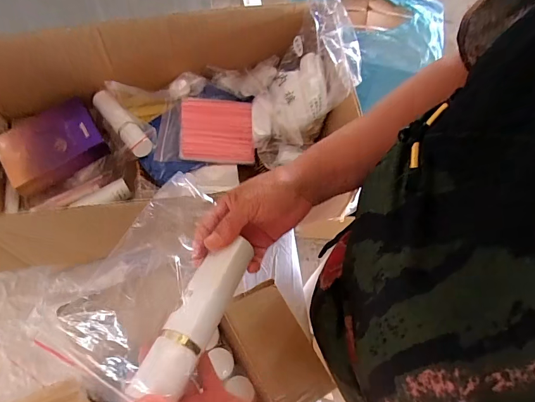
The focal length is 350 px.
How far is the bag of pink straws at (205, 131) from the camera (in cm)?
70.3
